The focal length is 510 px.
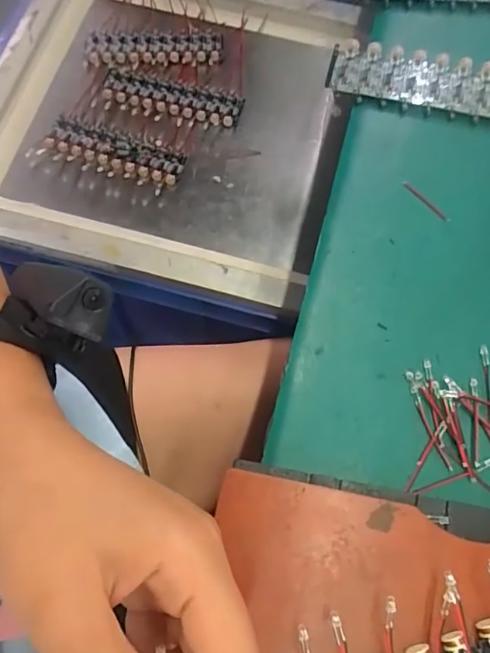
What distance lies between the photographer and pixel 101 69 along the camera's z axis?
626 millimetres

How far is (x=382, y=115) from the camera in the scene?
36.6 cm

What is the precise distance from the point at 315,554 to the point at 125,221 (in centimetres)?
42.5

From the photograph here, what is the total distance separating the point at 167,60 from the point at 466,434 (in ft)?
1.830

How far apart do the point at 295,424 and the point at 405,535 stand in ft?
0.270

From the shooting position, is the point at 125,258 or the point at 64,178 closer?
the point at 125,258

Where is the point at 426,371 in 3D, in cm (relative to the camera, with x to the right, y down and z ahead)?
(10.3, 2.7, 28.9)

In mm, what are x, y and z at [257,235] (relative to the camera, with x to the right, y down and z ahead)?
(14, -95, 556)

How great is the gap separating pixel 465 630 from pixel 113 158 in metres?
0.536

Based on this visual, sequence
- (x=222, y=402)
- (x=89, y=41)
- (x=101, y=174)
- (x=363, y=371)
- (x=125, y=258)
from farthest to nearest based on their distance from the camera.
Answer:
(x=89, y=41), (x=101, y=174), (x=125, y=258), (x=222, y=402), (x=363, y=371)

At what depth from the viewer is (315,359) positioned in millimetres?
296

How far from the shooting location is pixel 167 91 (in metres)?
0.613

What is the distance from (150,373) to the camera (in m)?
0.472

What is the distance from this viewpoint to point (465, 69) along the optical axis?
0.370 meters

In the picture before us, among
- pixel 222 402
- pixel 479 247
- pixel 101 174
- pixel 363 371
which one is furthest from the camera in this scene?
pixel 101 174

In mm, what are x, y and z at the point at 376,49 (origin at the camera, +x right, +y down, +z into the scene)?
(93, -192, 376)

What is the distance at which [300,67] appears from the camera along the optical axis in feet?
2.106

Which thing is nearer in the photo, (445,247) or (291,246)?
(445,247)

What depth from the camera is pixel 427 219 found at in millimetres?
336

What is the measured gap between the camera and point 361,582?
21.6 cm

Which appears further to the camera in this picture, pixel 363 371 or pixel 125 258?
pixel 125 258

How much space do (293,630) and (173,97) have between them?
569mm

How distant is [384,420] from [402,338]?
5.2cm
